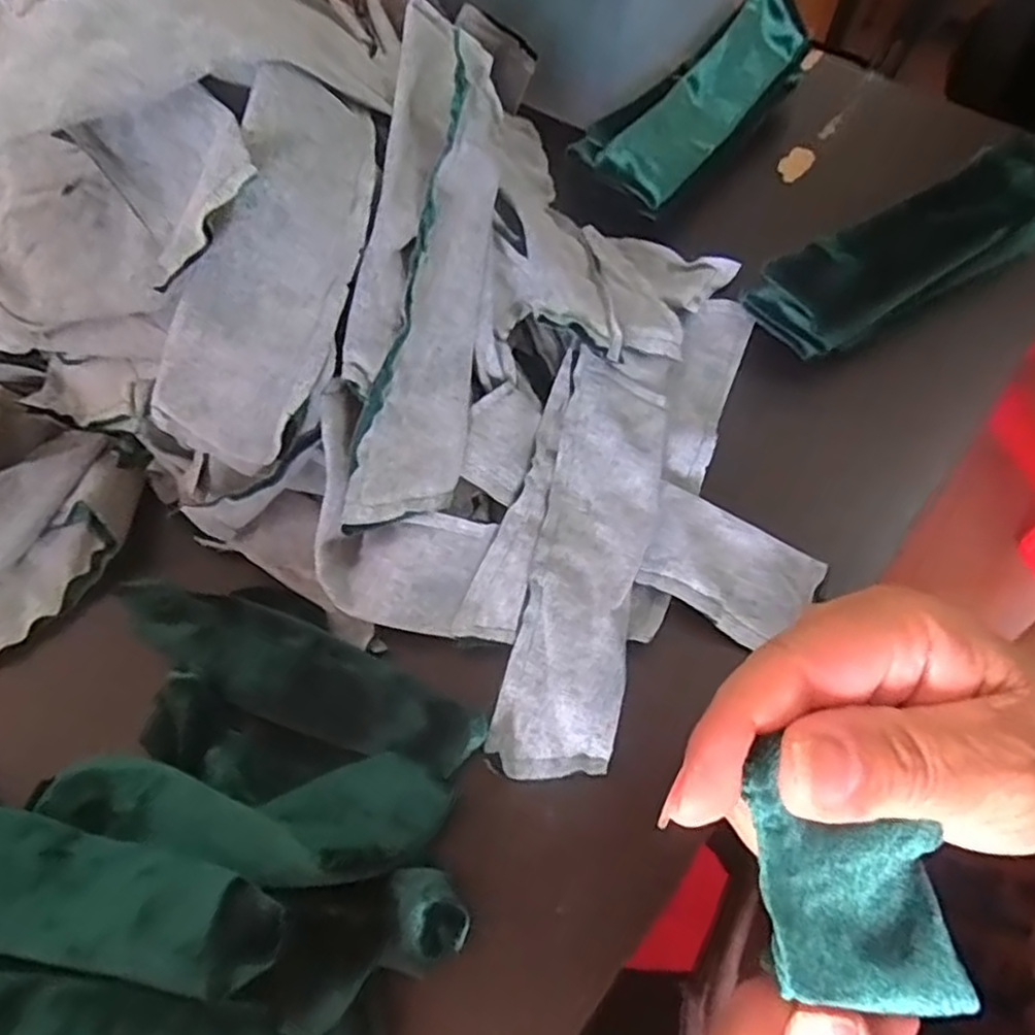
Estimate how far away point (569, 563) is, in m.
0.308
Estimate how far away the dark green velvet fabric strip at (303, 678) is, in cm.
29.8
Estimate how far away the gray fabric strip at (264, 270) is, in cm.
26.9
